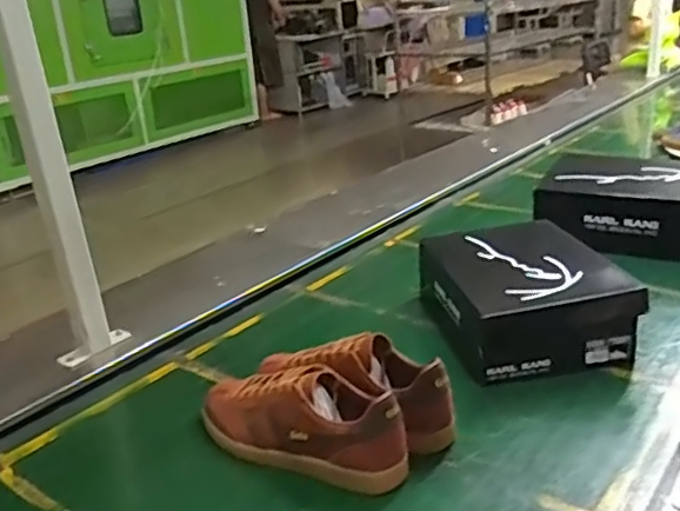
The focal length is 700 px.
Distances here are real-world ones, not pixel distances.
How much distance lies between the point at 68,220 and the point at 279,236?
0.57 metres

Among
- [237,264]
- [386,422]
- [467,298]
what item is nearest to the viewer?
[386,422]

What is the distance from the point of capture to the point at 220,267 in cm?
149.7

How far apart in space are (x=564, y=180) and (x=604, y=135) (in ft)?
2.97

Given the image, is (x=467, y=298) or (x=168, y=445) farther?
(x=467, y=298)

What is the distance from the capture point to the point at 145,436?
0.91 metres

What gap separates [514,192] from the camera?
1.71 m

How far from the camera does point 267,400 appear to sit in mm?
816

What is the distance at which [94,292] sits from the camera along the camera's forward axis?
1.04 m

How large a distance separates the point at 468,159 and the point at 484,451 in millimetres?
1302

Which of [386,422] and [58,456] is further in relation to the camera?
[58,456]

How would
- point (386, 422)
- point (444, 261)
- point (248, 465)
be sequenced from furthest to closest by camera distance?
1. point (444, 261)
2. point (248, 465)
3. point (386, 422)

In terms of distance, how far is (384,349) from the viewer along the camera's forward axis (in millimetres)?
889

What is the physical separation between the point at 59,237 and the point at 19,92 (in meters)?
0.20

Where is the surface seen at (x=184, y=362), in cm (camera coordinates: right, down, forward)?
(-23.8, 16.2, 106.4)

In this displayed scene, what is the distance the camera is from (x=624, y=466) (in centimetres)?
78.8

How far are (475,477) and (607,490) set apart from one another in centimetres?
14.0

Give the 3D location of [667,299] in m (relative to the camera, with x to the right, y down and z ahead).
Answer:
(0.565, 0.076, 1.203)

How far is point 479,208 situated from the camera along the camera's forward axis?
168.0cm

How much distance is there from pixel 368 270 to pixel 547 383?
0.42 meters

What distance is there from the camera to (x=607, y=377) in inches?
37.78

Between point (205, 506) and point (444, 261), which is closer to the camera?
point (205, 506)

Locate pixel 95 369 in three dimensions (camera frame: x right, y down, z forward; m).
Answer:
(-0.381, 0.177, 1.089)
